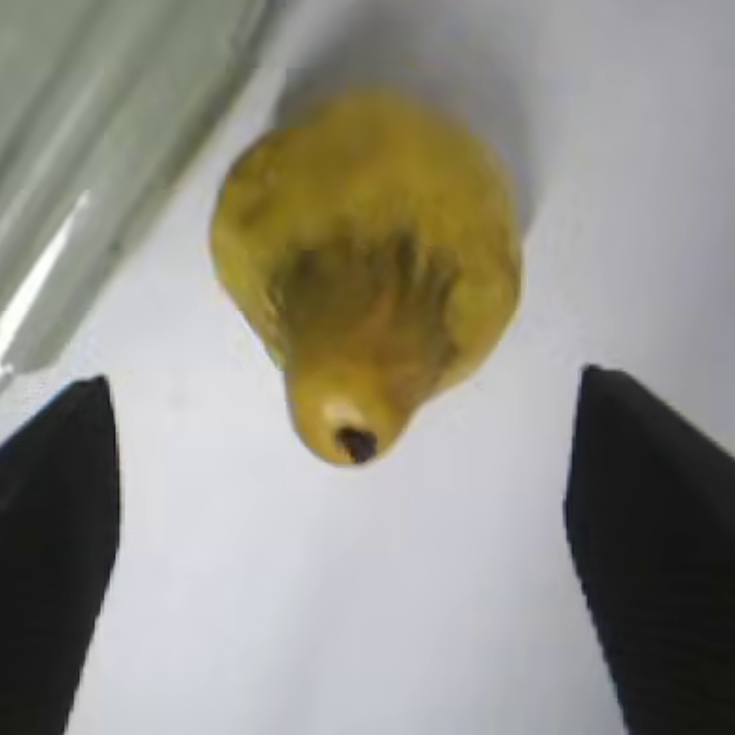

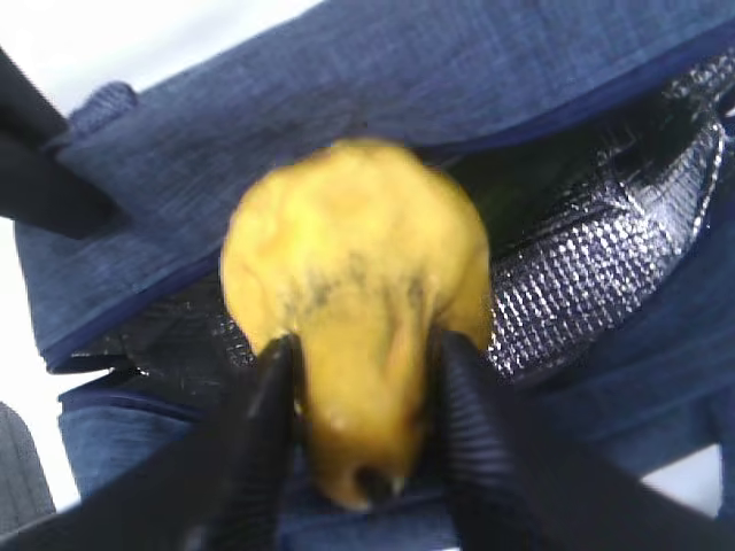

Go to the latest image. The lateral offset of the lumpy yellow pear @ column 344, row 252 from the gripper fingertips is 0.004 m to the left.
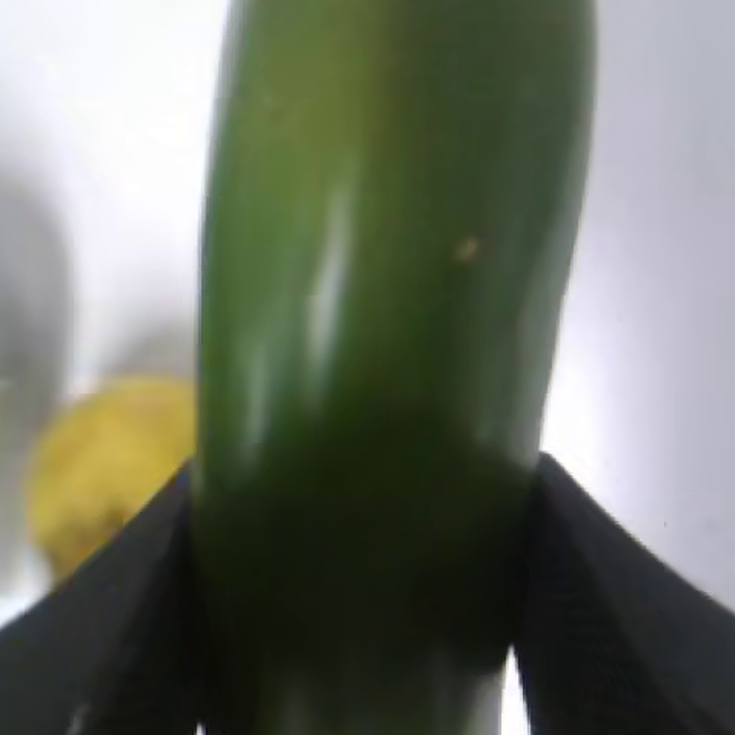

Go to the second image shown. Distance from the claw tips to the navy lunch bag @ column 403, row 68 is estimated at 0.064 m.
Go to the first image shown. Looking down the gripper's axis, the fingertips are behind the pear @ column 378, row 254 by 0.061 m.
